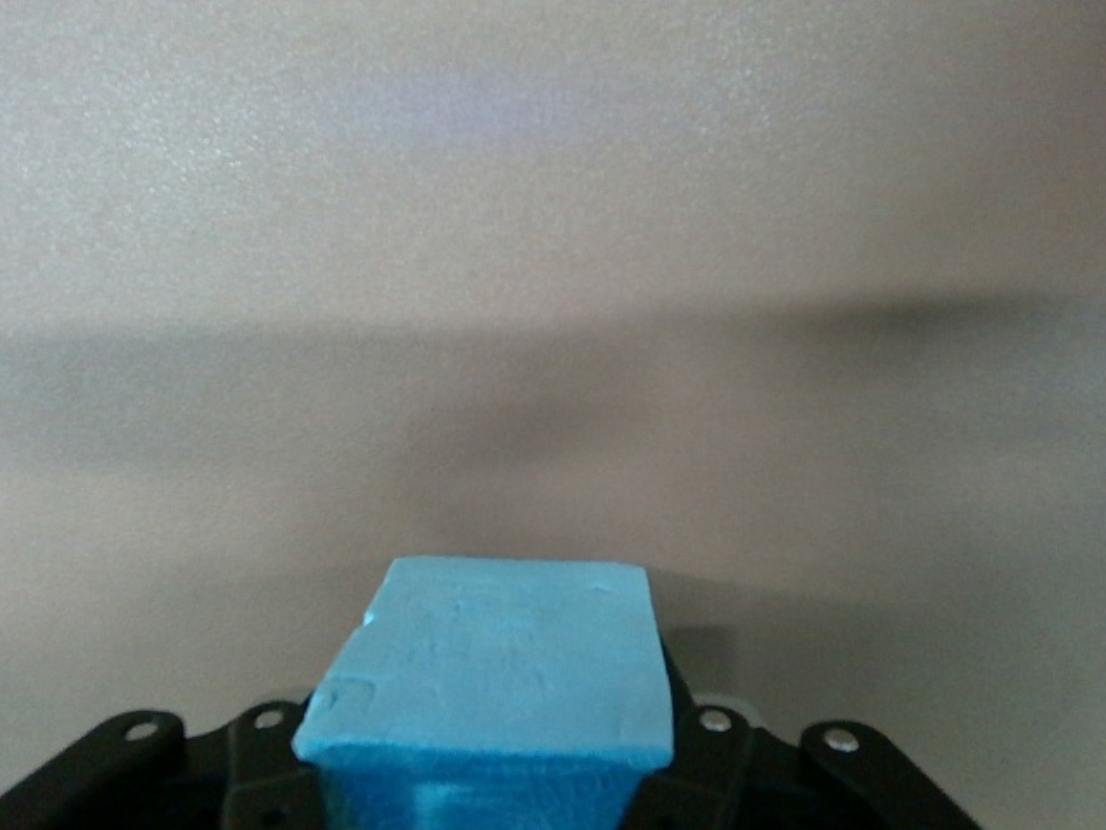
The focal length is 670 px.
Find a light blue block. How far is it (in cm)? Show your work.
Pixel: (496, 699)
Edge pixels: (317, 693), (669, 693)
Size in pixels = 669 − 317 = 352 px
Real size ≈ 5.6 cm
Depth = focal length × real size ÷ size in pixels = 670 × 5.6 ÷ 352 = 10.7 cm
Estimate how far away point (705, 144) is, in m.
0.126
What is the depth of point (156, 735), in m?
0.106
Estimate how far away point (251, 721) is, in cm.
11.1
